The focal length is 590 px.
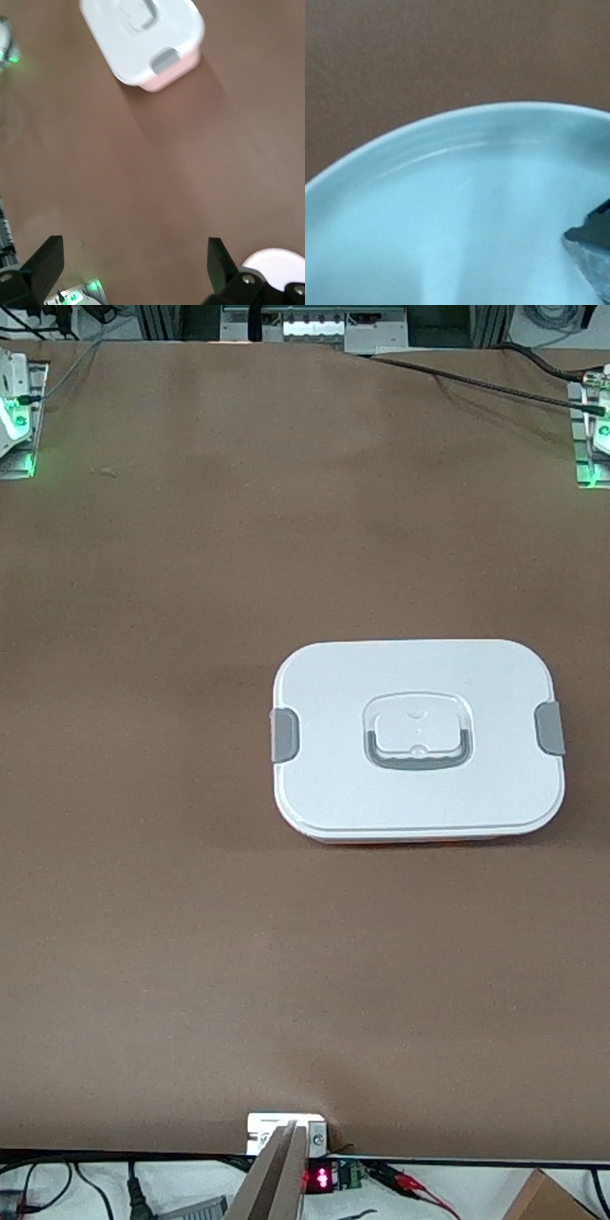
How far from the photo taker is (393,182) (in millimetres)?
162

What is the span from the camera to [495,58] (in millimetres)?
174

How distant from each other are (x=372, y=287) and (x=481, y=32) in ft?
0.26

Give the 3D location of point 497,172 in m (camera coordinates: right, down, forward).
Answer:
(0.011, 0.006, 0.170)

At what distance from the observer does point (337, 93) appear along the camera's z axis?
162 mm

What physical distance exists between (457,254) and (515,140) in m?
0.04

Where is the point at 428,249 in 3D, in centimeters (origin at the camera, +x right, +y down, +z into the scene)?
(-0.8, 2.8, 16.8)

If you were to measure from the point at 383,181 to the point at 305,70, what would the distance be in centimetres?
3.6

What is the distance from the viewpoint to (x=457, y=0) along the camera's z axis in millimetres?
170

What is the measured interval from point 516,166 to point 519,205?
1.2 centimetres

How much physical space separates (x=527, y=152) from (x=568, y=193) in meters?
0.02

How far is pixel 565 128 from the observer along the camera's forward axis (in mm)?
167

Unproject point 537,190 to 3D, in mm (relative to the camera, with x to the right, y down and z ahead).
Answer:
(23, 11, 175)

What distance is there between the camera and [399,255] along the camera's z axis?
0.544ft

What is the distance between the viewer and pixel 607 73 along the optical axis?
0.600 feet

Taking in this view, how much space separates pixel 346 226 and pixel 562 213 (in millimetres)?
64

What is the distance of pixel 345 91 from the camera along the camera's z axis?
0.16 meters

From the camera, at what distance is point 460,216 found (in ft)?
0.56
